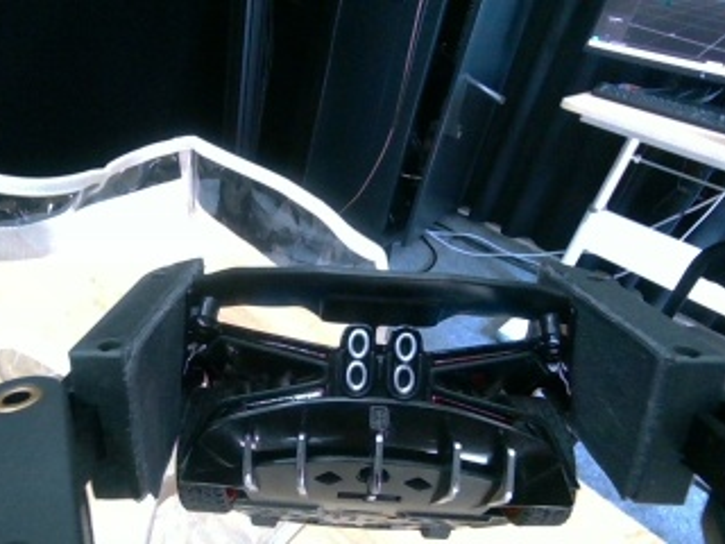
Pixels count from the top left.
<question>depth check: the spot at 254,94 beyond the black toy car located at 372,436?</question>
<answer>Yes.</answer>
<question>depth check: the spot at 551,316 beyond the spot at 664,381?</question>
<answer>Yes.</answer>
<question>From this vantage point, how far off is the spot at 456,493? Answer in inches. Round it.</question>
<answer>3 inches or so.</answer>
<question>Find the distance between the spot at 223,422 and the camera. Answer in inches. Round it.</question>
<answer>Estimated at 3 inches.</answer>
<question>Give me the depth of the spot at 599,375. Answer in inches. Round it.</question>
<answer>Around 3 inches.</answer>
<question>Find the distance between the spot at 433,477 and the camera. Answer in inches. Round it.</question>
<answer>3 inches or so.</answer>
